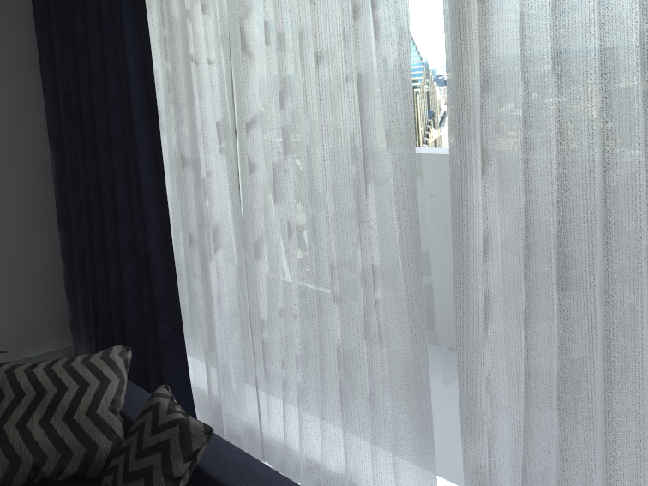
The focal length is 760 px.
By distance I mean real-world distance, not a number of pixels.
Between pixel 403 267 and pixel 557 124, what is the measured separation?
848mm

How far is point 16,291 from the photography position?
4972mm

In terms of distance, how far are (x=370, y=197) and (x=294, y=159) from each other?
0.48 metres

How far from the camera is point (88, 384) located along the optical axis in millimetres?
2948

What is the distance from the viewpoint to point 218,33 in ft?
10.8

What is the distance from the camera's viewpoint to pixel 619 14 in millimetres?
1750

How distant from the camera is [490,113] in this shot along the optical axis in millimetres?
2029

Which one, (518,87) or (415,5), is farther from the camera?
(415,5)

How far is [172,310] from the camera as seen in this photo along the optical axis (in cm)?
395

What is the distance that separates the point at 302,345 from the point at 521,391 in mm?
1103

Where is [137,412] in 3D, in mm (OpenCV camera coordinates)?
(-720, 652, 3032)

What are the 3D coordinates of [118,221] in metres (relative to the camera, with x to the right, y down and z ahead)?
(-1.11, -0.12, 4.15)

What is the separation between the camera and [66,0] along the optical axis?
4.31 metres

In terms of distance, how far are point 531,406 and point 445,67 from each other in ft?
3.52

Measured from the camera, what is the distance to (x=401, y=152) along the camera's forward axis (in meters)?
2.49

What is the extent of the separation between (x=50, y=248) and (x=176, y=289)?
159 centimetres

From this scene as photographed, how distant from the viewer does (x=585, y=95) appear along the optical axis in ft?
6.11

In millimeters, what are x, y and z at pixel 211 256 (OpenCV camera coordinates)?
(-531, 62, 3615)

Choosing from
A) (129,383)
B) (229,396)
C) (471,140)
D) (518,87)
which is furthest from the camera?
(229,396)

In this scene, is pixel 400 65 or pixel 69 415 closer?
pixel 400 65

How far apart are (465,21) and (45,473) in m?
2.15

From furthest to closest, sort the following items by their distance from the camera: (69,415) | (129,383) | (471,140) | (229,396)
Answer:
(229,396) → (129,383) → (69,415) → (471,140)

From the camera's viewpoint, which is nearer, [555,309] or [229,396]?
[555,309]
